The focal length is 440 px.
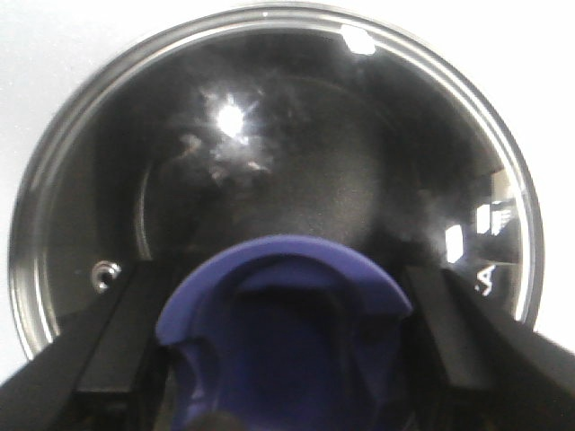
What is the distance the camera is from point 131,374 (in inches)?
2.89

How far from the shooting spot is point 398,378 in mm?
94

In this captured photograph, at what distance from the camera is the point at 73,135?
14.7cm

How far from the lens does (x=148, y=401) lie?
0.082m

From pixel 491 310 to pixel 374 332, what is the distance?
0.078 ft

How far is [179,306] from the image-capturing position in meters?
0.088

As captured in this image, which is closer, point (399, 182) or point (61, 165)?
point (61, 165)

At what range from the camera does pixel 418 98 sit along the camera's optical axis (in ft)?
0.610

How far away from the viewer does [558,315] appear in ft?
0.823

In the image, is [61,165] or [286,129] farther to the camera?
[286,129]

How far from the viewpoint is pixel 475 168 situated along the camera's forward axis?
0.186m

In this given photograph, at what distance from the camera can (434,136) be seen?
0.195 m

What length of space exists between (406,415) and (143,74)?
0.441ft

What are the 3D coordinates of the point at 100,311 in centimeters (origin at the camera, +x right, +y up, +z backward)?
(-3.7, -2.3, -8.7)

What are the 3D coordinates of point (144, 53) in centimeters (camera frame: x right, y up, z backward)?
(-4.9, 4.9, -15.1)

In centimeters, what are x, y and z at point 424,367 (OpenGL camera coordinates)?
(2.6, -3.3, -8.5)

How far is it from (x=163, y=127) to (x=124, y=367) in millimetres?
132

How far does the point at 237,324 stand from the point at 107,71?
10.0cm

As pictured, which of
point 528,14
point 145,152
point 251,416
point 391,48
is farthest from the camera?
point 528,14

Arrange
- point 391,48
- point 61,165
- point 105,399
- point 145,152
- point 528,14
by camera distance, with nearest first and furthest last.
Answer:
1. point 105,399
2. point 61,165
3. point 391,48
4. point 145,152
5. point 528,14

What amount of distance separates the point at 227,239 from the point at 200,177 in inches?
1.39

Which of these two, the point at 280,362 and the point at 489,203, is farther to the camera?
the point at 489,203

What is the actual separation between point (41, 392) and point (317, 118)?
0.163 m
